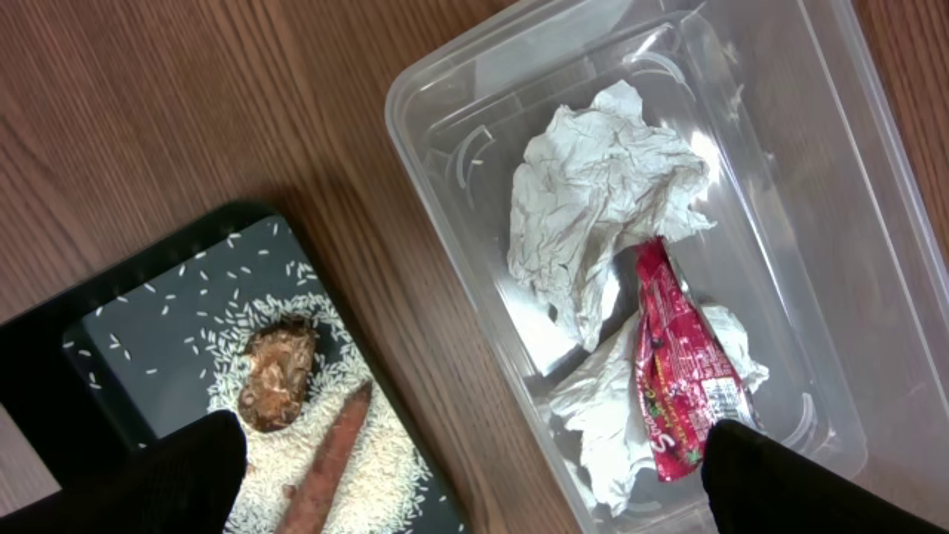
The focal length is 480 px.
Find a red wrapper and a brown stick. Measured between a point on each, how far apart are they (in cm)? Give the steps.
Red wrapper: pixel (690, 387), depth ≈ 27.3 cm
Brown stick: pixel (307, 511), depth ≈ 28.7 cm
Difference in the image plane ≈ 23.6 cm
Depth difference = 28.7 - 27.3 = 1.4 cm
Straight-line distance = √(difference in the image plane² + depth difference²) = √(23.6² + 1.4²) = 23.6 cm
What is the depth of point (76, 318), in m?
0.290
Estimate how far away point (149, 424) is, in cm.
30.6
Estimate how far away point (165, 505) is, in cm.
7.3
